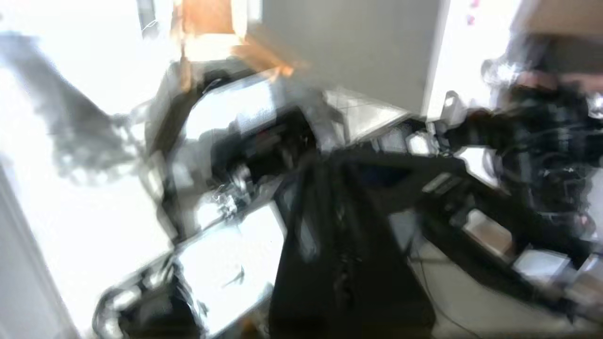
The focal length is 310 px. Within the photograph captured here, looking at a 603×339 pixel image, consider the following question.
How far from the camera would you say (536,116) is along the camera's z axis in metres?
0.50

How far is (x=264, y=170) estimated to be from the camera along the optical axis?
0.76 meters

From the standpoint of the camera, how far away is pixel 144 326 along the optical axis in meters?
0.37

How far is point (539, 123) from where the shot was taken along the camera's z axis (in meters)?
0.49

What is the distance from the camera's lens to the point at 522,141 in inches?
19.93
